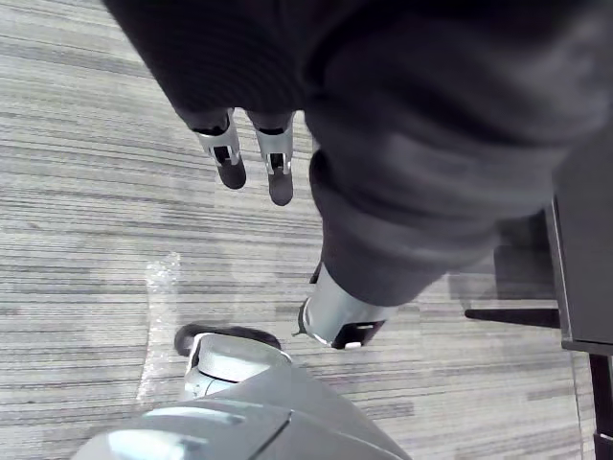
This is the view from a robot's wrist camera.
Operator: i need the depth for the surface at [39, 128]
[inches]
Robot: That's 20 inches.
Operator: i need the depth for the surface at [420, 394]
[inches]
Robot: That's 26 inches.
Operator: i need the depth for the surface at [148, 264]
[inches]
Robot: That's 21 inches.
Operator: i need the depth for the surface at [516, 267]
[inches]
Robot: That's 32 inches.
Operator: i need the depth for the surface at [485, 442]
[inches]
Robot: That's 27 inches.
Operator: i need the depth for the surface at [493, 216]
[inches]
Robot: That's 2 inches.
